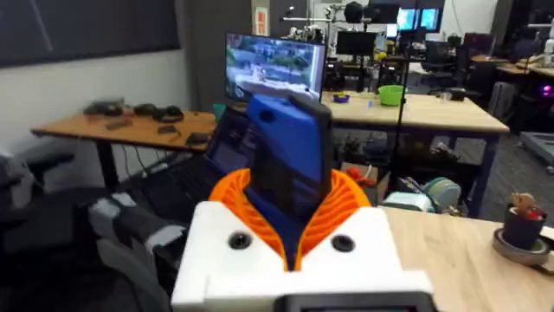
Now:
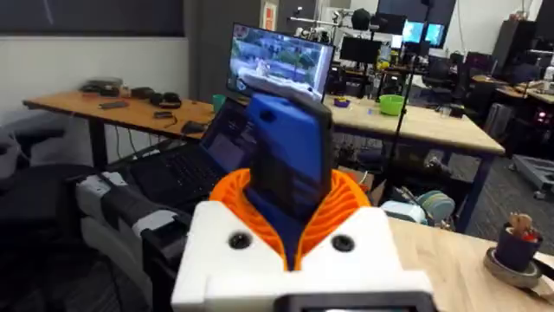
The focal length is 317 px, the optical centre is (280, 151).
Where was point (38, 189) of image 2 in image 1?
[54, 214]
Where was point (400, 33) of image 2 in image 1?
[394, 22]
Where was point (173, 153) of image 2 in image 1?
[179, 167]
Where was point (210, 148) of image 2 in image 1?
[215, 158]
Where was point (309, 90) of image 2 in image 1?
[306, 90]
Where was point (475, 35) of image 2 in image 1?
[471, 15]
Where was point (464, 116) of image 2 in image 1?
[466, 99]
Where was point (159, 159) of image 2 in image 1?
[167, 175]
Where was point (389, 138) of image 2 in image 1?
[391, 128]
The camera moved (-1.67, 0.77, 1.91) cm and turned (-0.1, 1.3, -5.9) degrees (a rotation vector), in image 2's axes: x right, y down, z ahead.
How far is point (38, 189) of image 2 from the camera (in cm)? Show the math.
In image 1: (54, 214)
Lens distortion: small
Without the rotation = (54, 214) rotated by (0.1, -1.3, 5.9) degrees = (38, 190)
Parallax in y = 190 - 189 = 1 px, too small to triangulate
Estimated depth ≈ 152.1 cm
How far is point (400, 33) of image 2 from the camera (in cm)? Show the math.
In image 1: (394, 22)
Lens distortion: small
Without the rotation = (394, 22) rotated by (0.1, -1.3, 5.9) degrees = (399, 34)
Parallax in x = 399 - 400 = -1 px, too small to triangulate
Estimated depth ≈ 600.6 cm
